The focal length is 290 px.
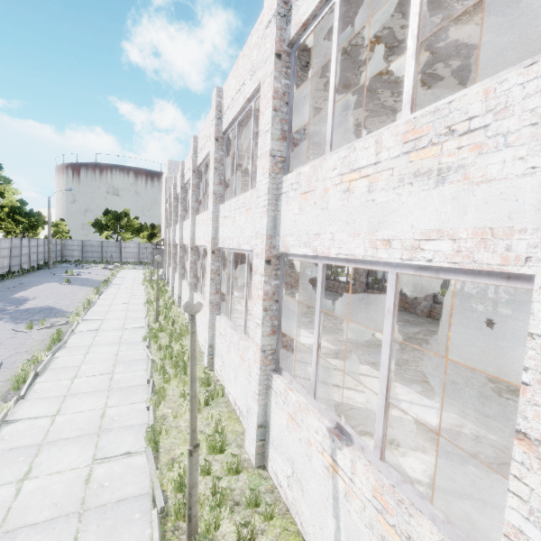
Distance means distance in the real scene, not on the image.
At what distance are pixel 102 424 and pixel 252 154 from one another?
278 inches

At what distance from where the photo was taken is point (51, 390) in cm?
785

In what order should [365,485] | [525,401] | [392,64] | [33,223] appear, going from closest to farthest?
[525,401] → [365,485] → [392,64] → [33,223]

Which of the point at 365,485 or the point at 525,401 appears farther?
the point at 365,485

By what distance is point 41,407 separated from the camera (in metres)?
7.03

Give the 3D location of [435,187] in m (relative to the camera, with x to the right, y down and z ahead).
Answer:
(1.36, -0.68, 2.36)

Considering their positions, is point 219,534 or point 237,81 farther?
point 237,81

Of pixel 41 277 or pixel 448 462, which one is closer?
pixel 448 462

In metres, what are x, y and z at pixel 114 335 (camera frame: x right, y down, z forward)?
(-6.75, 2.84, 12.55)

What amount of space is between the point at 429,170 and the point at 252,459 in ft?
19.0

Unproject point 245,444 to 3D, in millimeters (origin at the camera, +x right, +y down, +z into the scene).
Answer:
(-512, 3601, 5975)

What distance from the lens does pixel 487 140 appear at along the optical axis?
2.01m

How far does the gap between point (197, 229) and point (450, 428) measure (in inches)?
431

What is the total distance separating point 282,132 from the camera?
16.6ft

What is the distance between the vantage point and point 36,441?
19.3 ft

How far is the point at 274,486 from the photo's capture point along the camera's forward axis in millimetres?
5062

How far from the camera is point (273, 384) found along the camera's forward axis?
5.22m

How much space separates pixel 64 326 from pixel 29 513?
1092 centimetres

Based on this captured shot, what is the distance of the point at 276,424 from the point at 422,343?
270 inches

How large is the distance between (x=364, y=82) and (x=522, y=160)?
5.75m

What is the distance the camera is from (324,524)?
3.74 m

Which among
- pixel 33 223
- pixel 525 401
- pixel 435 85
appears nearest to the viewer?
pixel 525 401

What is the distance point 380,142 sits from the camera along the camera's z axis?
2934 mm
